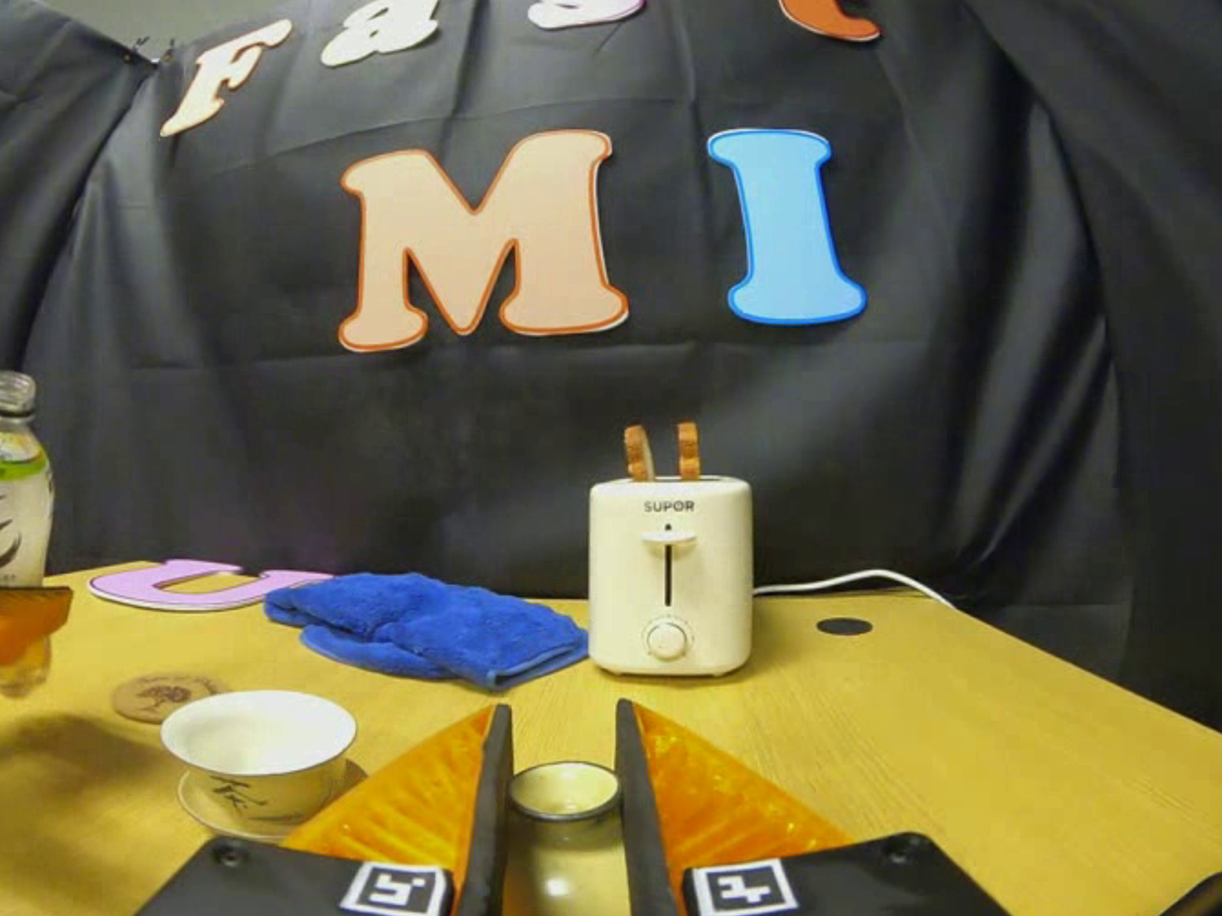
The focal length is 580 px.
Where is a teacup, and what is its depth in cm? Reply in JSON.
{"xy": [255, 742], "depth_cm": 21.7}
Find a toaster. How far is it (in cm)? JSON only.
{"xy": [669, 541], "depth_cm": 41.4}
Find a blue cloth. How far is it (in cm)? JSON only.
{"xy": [410, 623], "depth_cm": 50.5}
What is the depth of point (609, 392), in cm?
70.6
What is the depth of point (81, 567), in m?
0.785
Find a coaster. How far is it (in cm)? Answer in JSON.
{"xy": [152, 692], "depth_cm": 32.4}
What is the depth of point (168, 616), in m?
0.547
